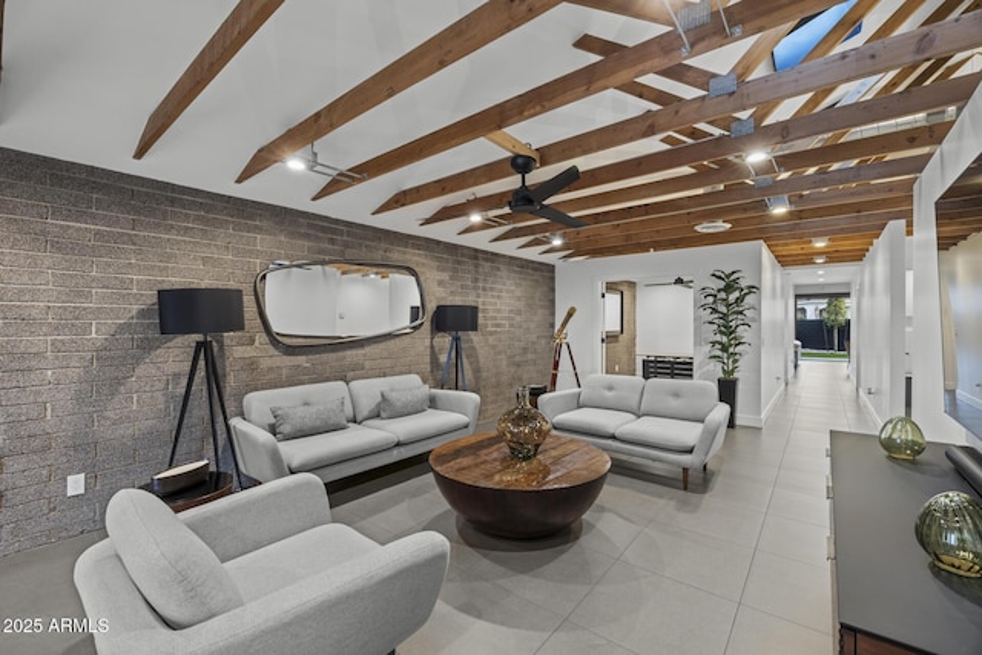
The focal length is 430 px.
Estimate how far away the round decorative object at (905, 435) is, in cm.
197.2
